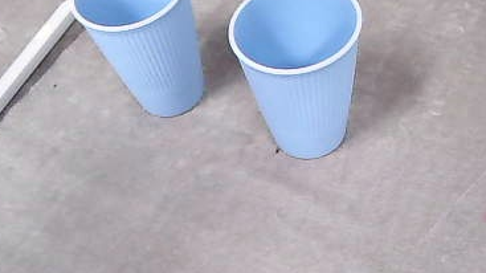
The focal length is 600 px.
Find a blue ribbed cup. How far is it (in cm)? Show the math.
Position in the image: (130, 1)
Edge pixels: (96, 43), (195, 25)
Size in the image = √((195 − 96)² + (43 − 25)²) = 101 px
Actual size ≈ 7.0 cm
Depth = focal length × actual size ÷ size in the image = 600 × 7.0 ÷ 101 = 41.6 cm
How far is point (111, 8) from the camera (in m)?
0.45
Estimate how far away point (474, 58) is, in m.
0.47
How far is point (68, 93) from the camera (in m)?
0.52
